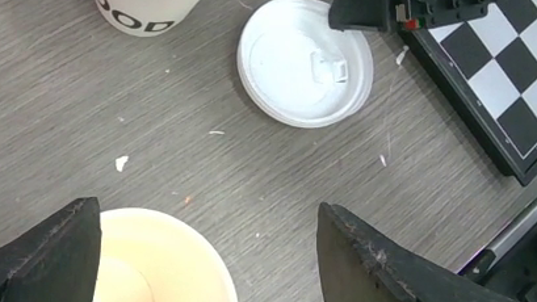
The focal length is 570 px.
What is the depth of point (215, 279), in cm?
23.2
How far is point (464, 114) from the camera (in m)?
0.427
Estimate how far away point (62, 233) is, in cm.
11.9
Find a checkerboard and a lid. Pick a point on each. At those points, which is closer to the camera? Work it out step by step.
Checkerboard: pixel (524, 66), depth: about 43.8 cm
Lid: pixel (303, 61), depth: about 38.5 cm
Comparison: 38.5 < 43.8
Closer: lid
